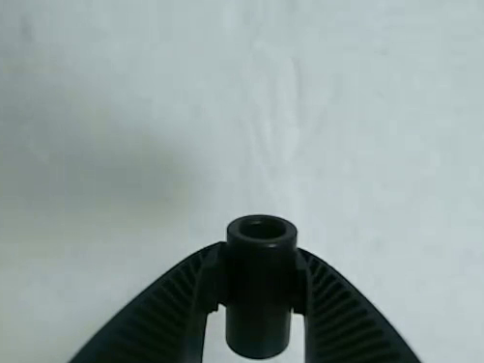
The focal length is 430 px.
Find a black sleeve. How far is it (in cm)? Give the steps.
Pixel: (259, 297)
Opposite edges: (264, 215), (264, 358)
Span in pixels = 358 - 215 = 143 px
True span ≈ 4.4 cm
Distance = focal length * true span / span in pixels = 430 * 4.4 / 143 = 13.2 cm
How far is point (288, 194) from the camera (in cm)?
17.8
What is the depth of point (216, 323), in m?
0.19
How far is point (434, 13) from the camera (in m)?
0.17
